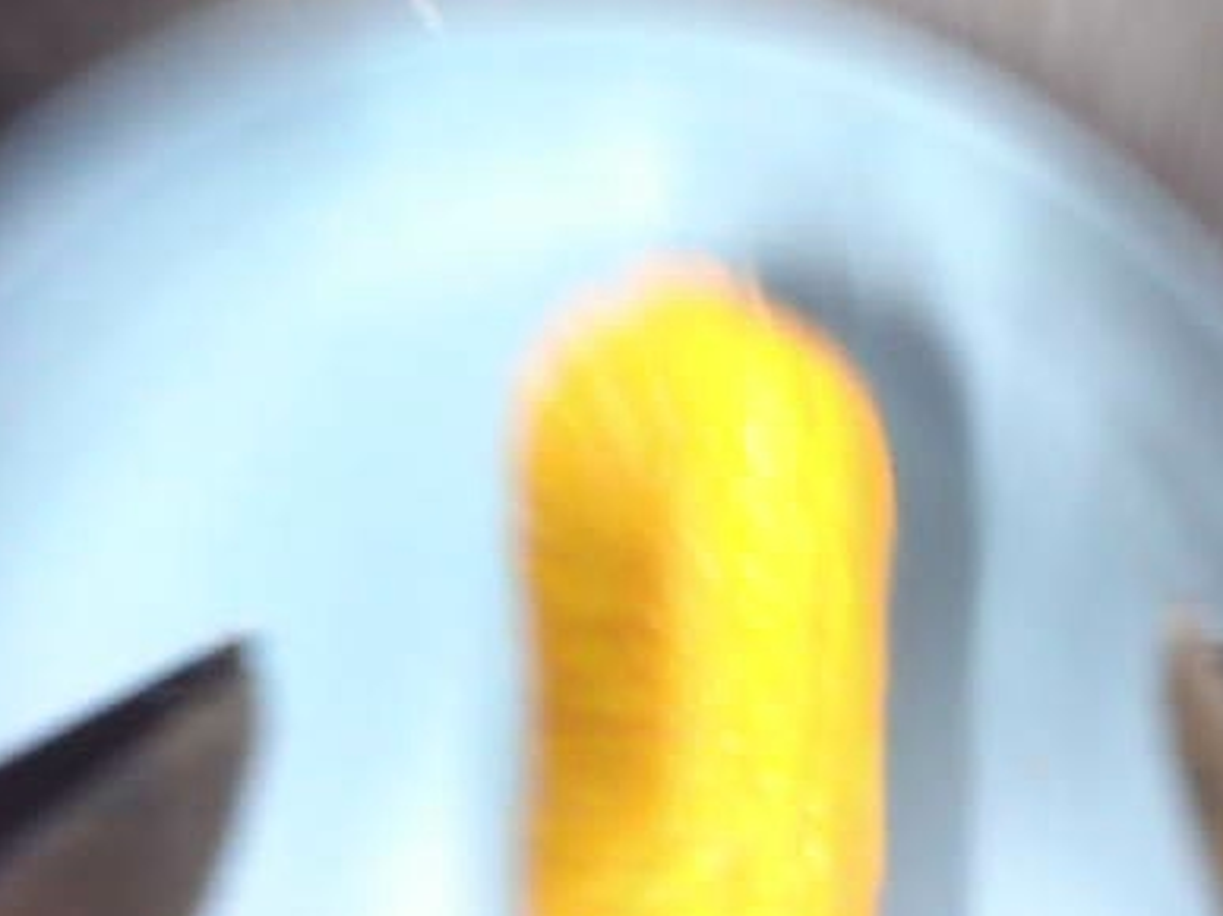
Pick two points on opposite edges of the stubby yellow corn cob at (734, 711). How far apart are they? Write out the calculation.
Actual size ~ 3.5 cm
Edge pixels: (537, 713), (879, 710)
Size in pixels = sqrt((879 - 537)**2 + (713 - 710)**2) = 342 px
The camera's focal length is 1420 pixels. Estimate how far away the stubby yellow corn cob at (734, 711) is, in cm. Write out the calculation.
Distance from the camera = focal length * actual size / size in pixels = 1420 * 3.5 / 342 = 14.5 cm
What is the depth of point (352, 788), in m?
0.18
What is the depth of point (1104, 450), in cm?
16.8
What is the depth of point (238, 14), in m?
0.20
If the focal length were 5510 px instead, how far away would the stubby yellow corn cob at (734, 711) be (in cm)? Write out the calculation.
Distance from the camera = focal length * actual size / size in pixels = 5510 * 3.5 / 342 = 56.4 cm
